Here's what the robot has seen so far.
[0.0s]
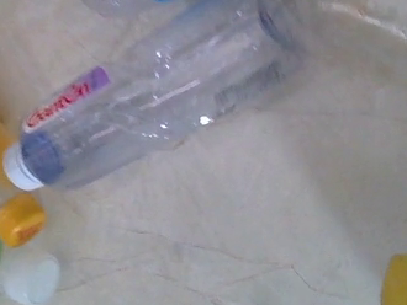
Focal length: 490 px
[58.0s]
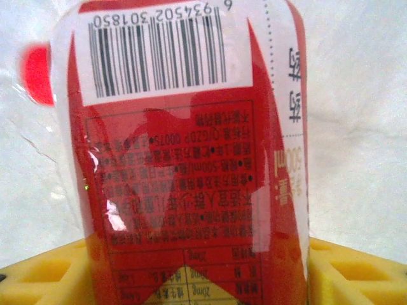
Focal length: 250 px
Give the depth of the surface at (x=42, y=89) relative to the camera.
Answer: Approximately 12.3 cm.
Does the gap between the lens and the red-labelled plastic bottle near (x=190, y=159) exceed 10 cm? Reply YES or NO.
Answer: NO
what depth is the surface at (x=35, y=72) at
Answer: Its depth is about 12.0 cm.
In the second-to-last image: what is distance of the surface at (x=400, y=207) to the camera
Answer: Roughly 24.2 cm from the viewpoint.
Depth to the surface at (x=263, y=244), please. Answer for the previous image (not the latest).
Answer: It's roughly 26.9 cm from the lens.
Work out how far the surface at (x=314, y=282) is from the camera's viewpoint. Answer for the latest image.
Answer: Roughly 6.4 cm.
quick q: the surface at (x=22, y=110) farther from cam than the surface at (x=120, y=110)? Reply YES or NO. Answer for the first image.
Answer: YES
